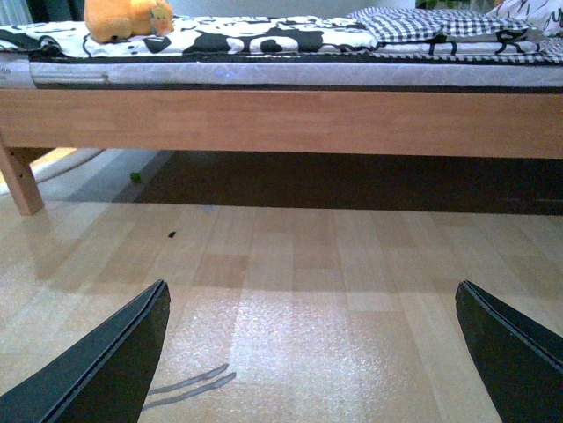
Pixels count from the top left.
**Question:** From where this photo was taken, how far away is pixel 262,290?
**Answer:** 34.7 inches.

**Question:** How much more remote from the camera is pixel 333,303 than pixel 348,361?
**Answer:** 5.7 inches.

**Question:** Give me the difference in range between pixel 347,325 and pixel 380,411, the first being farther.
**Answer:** 7.1 inches.

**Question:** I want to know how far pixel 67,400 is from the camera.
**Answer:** 2.4 inches.

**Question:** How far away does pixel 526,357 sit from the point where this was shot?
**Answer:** 3.0 inches.

